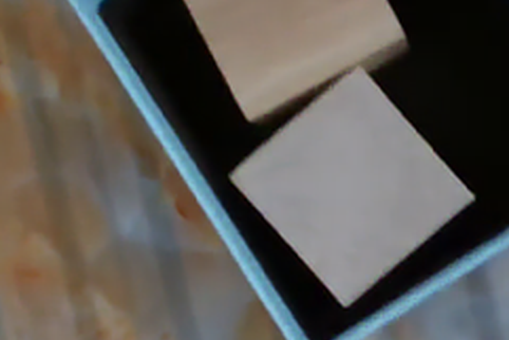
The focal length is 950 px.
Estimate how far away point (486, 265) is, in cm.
37.2
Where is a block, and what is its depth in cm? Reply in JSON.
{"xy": [349, 184], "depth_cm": 31.4}
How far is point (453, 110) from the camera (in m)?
0.318
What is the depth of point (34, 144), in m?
0.390
